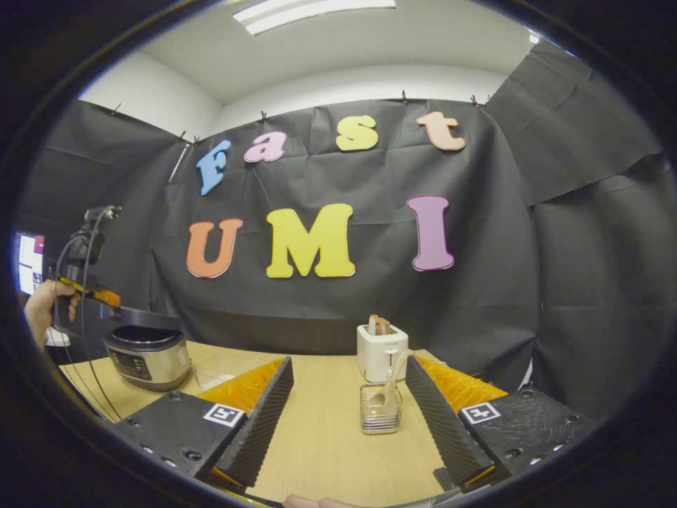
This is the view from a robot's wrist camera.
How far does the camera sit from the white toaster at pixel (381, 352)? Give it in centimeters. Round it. 54cm
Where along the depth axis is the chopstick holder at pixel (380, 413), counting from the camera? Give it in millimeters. 318mm
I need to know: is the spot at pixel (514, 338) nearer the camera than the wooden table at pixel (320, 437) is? no
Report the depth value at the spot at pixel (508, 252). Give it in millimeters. 700mm
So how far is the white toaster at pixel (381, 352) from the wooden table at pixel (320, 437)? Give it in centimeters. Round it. 31cm
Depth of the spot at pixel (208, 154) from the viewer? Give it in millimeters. 1135mm
